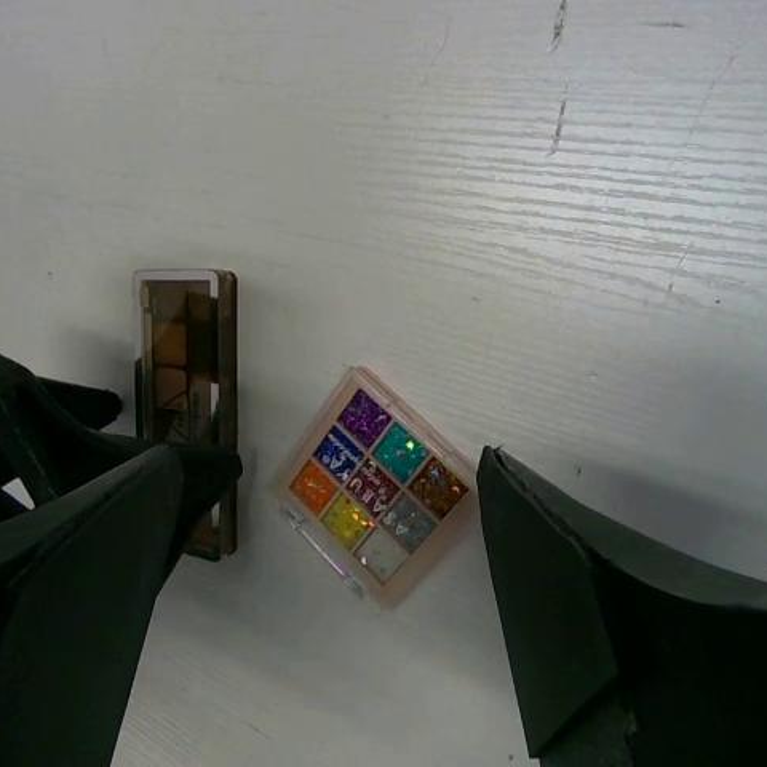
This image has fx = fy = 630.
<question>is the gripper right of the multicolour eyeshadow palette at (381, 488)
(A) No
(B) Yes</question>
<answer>A</answer>
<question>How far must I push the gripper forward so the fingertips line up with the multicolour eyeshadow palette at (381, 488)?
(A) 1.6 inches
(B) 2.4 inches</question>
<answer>A</answer>
